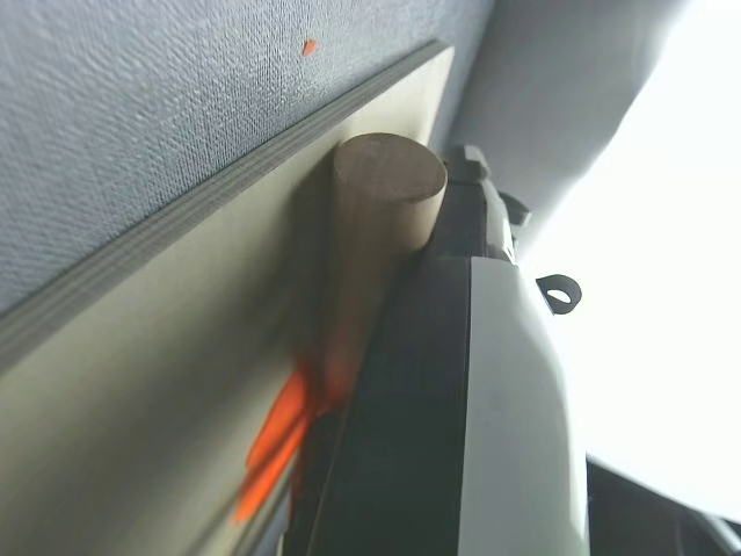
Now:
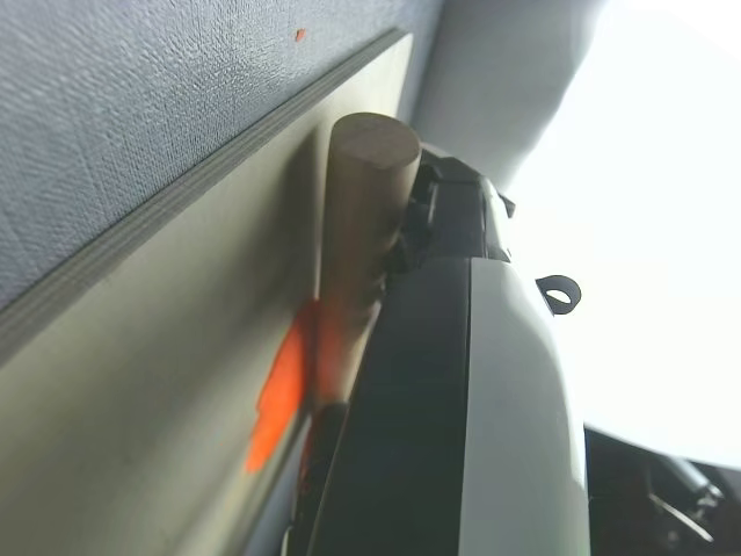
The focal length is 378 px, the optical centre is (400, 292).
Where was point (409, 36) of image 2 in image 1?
[450, 50]
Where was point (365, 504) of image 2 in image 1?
on the gripper
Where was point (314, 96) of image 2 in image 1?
[326, 121]
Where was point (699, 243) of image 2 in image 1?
out of view
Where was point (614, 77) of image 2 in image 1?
[678, 102]
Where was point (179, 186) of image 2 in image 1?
[114, 251]
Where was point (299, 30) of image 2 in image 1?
[308, 41]
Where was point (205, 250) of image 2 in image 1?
[155, 328]
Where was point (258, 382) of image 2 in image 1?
[246, 440]
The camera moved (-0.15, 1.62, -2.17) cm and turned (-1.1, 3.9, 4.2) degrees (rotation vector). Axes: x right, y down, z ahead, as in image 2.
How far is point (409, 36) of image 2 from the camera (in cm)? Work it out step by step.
In image 1: (450, 50)
Lens distortion: small
Corrected for the turn = (450, 50) rotated by (1.1, -3.9, -4.2) degrees = (406, 39)
Disparity in x = 406 - 409 = -3 px, too small to triangulate
Depth by eye ≈ 17.2 cm
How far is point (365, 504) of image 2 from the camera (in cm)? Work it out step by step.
In image 1: it moves with the camera, so can't triangulate
Depth by eye ≈ 5.0 cm
